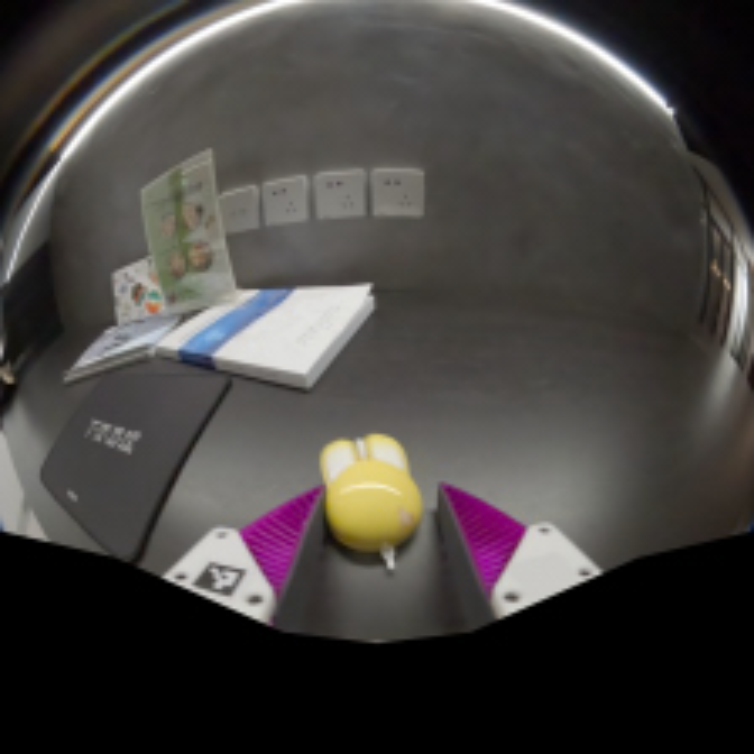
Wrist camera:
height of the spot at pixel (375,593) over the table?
approximately 0.0 centimeters
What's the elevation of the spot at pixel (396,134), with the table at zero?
approximately 30.8 centimeters
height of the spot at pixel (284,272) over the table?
approximately 4.7 centimeters
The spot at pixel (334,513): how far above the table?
approximately 3.7 centimeters
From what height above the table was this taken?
approximately 18.9 centimeters
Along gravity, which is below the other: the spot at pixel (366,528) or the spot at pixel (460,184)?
the spot at pixel (366,528)
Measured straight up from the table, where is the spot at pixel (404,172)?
approximately 23.1 centimeters
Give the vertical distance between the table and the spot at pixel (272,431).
approximately 0.0 centimeters
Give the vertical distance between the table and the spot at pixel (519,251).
approximately 9.9 centimeters
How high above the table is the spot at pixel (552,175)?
approximately 27.1 centimeters
